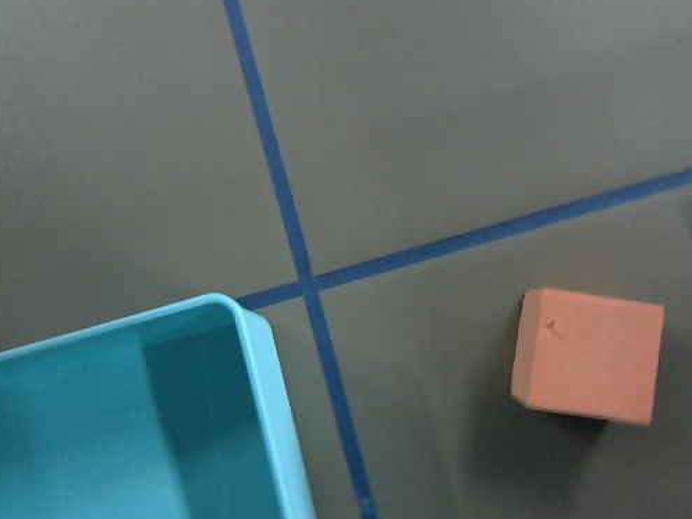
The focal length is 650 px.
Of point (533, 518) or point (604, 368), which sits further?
point (533, 518)

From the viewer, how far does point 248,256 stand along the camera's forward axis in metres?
0.404

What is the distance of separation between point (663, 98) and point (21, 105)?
404 mm

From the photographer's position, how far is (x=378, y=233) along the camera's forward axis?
0.399 m

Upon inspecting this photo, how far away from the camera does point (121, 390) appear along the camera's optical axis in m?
0.403

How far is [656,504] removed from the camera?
37.4cm

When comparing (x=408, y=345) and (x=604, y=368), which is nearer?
(x=604, y=368)

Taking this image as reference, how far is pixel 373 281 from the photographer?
0.397 meters

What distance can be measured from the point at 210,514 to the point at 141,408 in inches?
3.03

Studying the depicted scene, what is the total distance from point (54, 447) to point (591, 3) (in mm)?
431

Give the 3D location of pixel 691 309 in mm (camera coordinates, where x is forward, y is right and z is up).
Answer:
(381, 207, -30)

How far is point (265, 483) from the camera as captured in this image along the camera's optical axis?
0.393 metres

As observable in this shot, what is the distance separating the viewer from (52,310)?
412 millimetres

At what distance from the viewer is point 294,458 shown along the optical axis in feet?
1.169

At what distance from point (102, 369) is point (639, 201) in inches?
13.58

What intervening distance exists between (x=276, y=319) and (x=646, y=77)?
0.892 feet

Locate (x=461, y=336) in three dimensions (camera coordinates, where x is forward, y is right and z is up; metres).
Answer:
(0.390, 0.070, -0.047)

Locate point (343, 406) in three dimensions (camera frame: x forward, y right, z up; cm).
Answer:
(39.3, -0.2, -9.0)

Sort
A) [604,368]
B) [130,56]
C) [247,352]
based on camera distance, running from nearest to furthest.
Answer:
[247,352] < [604,368] < [130,56]

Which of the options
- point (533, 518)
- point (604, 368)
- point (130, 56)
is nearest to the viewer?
point (604, 368)

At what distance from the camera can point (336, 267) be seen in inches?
15.74

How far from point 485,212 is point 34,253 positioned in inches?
11.17

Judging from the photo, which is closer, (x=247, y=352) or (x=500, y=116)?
(x=247, y=352)
